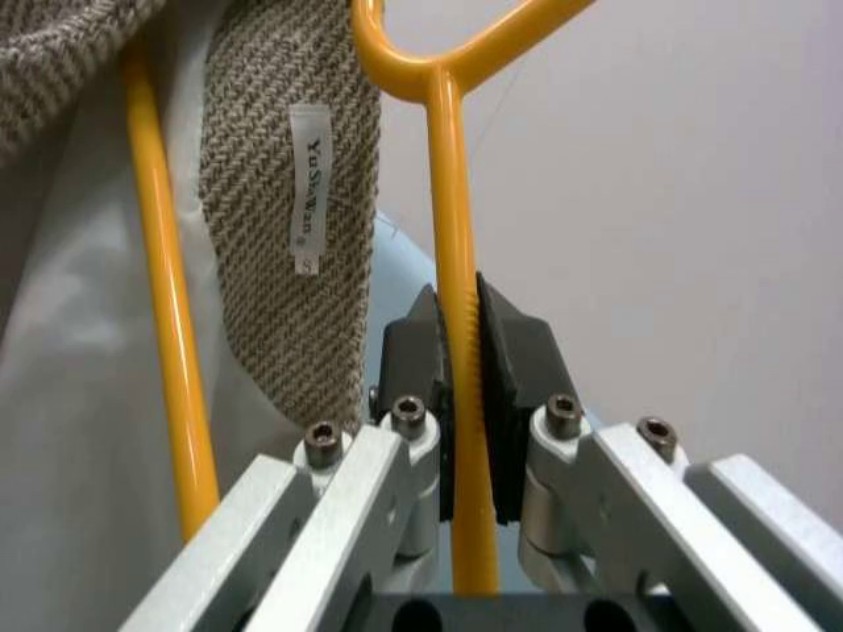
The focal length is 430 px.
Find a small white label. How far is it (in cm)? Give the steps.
Location: (308, 117)
Edge pixels: (295, 189), (328, 189)
Size in the image = 328 - 295 = 33 px
Real size ≈ 1.2 cm
Depth = focal length × real size / size in the image = 430 × 1.2 / 33 = 15.6 cm
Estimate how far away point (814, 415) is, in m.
0.562
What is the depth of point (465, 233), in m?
0.124
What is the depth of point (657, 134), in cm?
64.7
